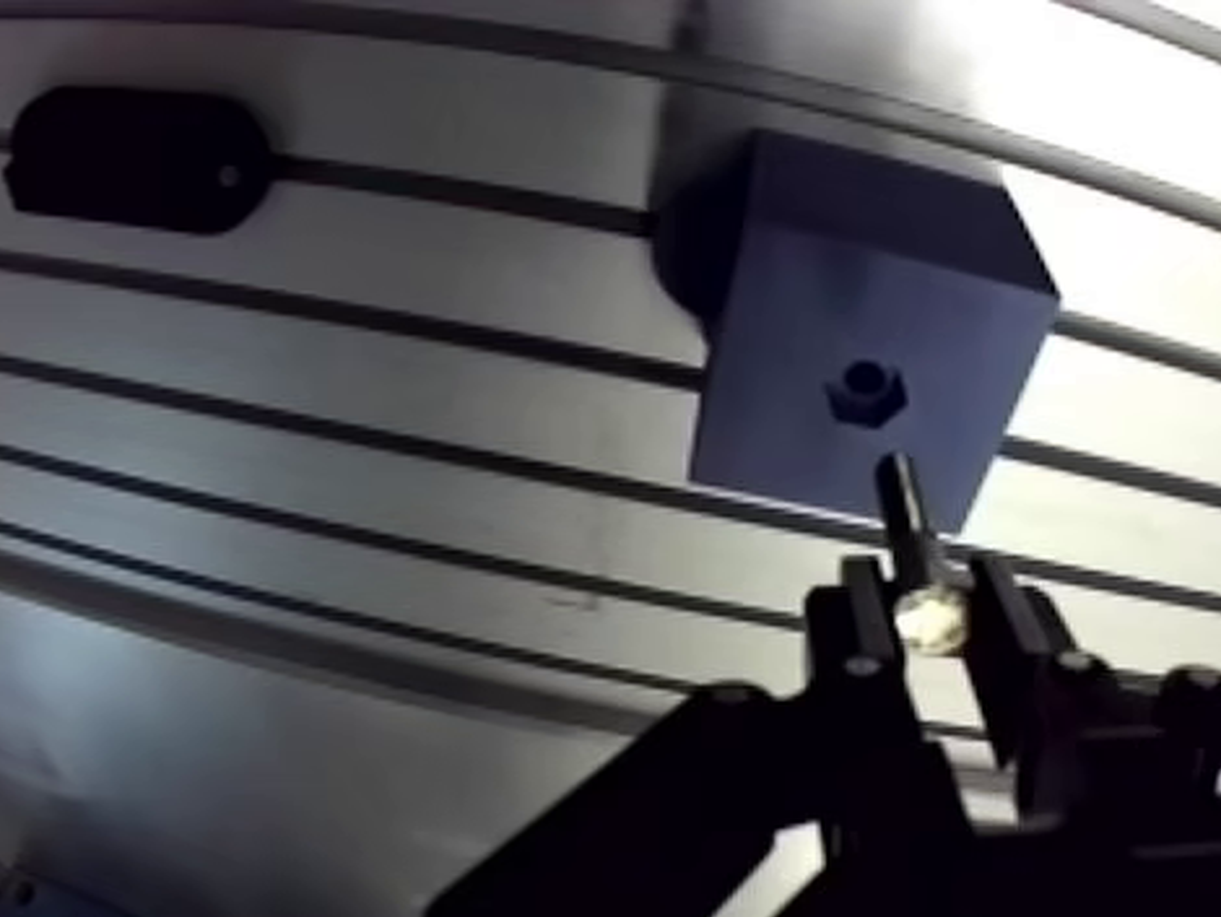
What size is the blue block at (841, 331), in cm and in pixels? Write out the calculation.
Actual span ≈ 9.7 cm
Edge pixels: (806, 505), (877, 157)
Span in the image = √((877 − 806)² + (505 − 157)²) = 355 px
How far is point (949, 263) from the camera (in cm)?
22.0
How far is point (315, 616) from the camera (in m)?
0.403
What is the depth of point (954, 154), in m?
0.267
